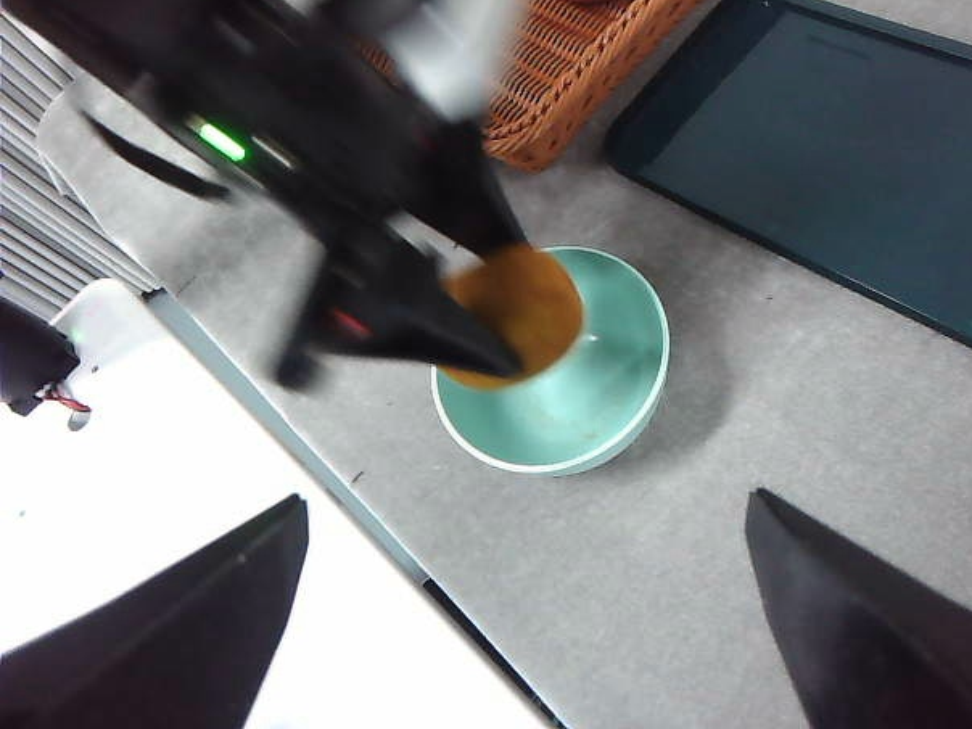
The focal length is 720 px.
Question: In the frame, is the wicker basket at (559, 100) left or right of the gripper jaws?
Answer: right

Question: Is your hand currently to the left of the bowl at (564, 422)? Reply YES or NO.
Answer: YES.

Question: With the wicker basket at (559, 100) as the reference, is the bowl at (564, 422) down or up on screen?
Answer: down

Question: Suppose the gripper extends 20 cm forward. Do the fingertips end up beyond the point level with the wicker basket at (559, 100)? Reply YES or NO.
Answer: NO.

